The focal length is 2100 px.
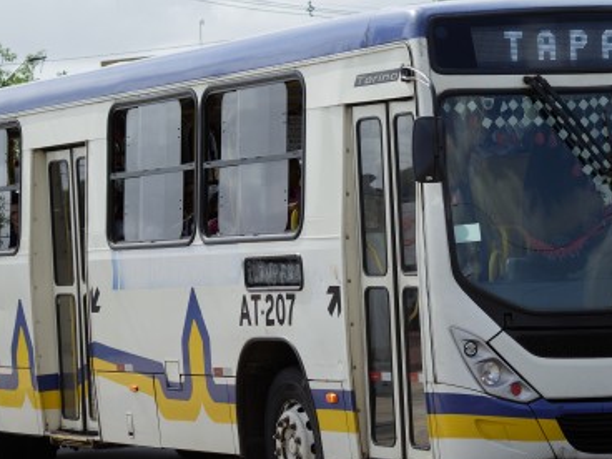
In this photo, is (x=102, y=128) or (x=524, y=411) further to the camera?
(x=102, y=128)

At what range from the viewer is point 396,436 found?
12.3 m

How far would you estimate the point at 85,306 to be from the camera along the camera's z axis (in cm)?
1625

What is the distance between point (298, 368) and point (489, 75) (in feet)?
8.23

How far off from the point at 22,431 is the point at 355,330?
5192mm

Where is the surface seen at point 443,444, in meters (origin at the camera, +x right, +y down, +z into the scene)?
(0.77, 1.21, 11.78)

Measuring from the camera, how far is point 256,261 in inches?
541

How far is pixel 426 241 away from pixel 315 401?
65.9 inches

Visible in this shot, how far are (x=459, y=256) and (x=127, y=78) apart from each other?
4.63 meters

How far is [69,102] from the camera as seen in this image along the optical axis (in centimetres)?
1650

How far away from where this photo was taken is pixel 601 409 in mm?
11722

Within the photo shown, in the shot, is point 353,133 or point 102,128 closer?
point 353,133

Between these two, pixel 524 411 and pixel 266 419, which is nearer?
pixel 524 411

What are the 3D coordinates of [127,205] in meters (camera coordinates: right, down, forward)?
(-1.32, -0.18, 15.51)

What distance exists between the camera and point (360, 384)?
41.5 ft

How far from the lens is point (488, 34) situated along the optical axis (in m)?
12.2

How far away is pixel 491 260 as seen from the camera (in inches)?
467

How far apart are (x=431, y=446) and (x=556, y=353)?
2.94 feet

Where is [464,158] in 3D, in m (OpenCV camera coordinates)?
(0.91, -0.40, 11.96)

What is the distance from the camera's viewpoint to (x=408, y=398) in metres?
12.2

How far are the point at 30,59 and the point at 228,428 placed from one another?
57008mm
